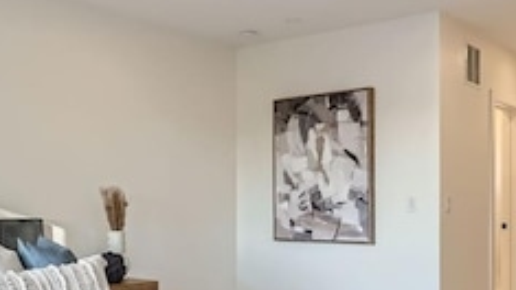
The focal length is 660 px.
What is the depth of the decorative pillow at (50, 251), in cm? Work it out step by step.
Edge pixels: (18, 254), (71, 250)
True span ≈ 29.3 cm
Apparent span = sqrt((71 - 18)^2 + (254 - 250)^2) = 53 px
Distance = focal length * true span / apparent span = 660 * 29.3 / 53 = 364.9 cm
